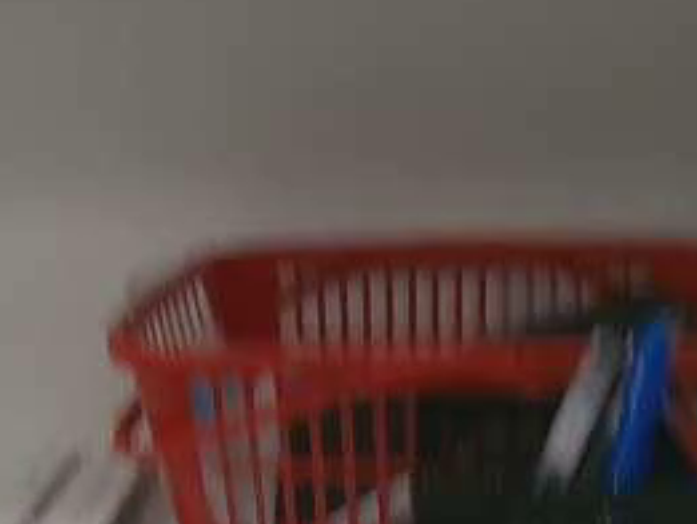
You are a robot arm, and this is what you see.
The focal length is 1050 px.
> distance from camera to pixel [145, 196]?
It's about 20.6 in away.
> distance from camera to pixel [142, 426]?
It's about 15.6 in away.
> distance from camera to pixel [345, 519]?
It's about 14.3 in away.
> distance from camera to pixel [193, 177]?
It's about 20.4 in away.
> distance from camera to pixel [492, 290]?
It's about 19.7 in away.
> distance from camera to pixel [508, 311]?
It's about 19.6 in away.
